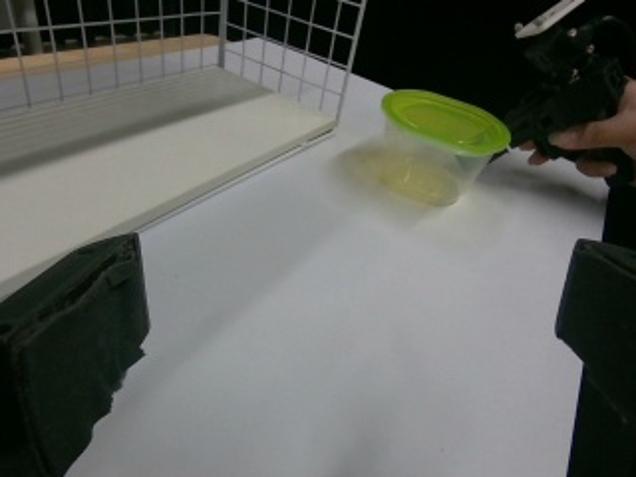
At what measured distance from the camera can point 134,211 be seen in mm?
253

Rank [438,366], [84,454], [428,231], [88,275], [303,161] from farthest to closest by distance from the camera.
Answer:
[303,161], [428,231], [438,366], [84,454], [88,275]

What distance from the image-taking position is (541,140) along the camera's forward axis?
0.381 meters

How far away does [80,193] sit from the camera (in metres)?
0.256

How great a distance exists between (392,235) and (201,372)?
168mm

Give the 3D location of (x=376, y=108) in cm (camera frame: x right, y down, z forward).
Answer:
(6.8, -15.0, 49.9)

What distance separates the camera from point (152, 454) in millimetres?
164

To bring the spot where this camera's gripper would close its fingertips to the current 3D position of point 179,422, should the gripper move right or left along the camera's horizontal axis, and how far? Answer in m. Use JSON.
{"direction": "left", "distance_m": 0.065}

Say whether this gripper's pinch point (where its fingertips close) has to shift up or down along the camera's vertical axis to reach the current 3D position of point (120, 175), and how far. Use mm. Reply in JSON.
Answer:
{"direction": "up", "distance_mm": 48}

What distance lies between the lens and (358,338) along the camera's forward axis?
22.9 centimetres

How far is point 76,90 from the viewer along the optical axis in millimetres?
385

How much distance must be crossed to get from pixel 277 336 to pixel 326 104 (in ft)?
1.060

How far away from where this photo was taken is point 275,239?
0.280 meters

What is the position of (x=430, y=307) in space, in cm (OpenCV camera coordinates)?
(6.7, 4.1, 25.9)

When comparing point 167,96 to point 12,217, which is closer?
point 12,217

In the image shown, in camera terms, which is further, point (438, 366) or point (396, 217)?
point (396, 217)

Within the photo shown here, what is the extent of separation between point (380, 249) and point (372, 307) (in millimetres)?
57

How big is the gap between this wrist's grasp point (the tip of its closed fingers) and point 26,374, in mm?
74

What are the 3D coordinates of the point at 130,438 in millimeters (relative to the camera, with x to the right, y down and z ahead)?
(-74, 78, 167)

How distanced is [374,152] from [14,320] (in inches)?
14.75

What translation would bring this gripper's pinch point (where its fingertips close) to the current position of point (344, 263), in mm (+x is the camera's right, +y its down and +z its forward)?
(9, 8, 161)

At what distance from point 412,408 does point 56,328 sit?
175 mm

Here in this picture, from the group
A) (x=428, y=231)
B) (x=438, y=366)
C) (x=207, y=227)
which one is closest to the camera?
(x=438, y=366)

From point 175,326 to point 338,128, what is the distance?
288 millimetres

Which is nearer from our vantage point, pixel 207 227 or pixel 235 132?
pixel 207 227

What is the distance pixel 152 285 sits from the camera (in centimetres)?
23.0

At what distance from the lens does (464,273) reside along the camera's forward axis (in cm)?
29.2
